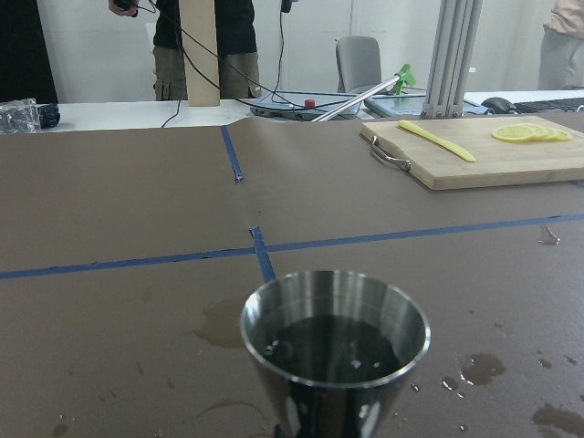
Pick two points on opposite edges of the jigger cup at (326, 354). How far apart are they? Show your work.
Physical span ≈ 6.8 cm
Edges: (251, 354), (423, 354)
Span in pixels = 423 - 251 = 172 px
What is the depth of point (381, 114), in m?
1.174
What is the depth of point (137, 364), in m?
0.254
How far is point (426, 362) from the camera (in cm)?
25.9
